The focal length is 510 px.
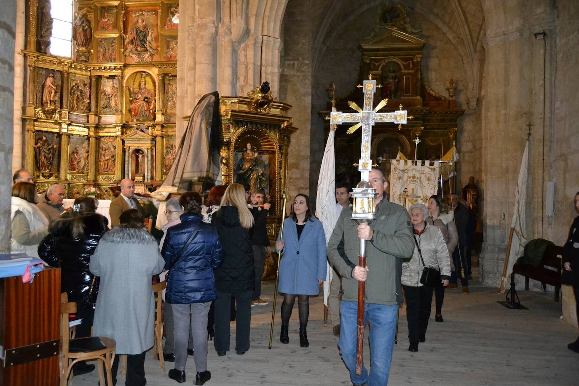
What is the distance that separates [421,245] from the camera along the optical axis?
562 cm

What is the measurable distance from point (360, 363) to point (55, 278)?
201 centimetres

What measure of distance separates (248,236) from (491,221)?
7.03 meters

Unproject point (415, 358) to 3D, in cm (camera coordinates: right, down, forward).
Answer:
(126, 166, 509)

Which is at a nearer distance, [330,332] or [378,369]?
[378,369]

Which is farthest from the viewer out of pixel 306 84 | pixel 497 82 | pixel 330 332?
pixel 306 84

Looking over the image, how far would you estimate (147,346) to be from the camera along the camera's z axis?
12.9 ft

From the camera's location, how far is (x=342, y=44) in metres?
21.0

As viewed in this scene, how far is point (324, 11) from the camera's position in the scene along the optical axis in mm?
18844

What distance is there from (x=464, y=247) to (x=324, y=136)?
36.3ft

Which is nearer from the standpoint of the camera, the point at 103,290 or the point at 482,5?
the point at 103,290

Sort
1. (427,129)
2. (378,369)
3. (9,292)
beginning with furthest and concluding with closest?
(427,129) → (378,369) → (9,292)

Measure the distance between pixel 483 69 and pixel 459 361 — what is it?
53.4 feet

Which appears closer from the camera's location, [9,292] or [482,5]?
[9,292]

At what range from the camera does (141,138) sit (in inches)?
666

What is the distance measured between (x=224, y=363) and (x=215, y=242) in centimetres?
128

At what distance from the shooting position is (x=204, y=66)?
34.0 feet

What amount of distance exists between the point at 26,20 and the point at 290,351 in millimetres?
15020

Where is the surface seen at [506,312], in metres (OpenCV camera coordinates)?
(3.22, 1.77, 7.55)

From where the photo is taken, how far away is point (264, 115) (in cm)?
992

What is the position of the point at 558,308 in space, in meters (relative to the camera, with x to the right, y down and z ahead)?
(4.15, 1.77, 7.84)

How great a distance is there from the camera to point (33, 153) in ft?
52.1

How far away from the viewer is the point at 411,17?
2089 centimetres
